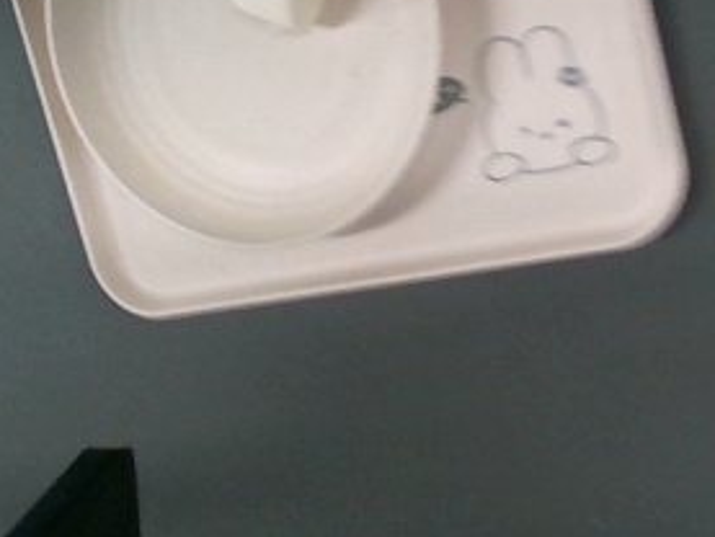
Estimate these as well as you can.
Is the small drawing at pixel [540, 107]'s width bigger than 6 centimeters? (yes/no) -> no
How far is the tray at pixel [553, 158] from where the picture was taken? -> approximately 42.9 centimeters
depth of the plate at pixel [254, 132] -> approximately 46.9 centimeters
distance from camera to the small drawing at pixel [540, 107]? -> approximately 42.6 centimeters
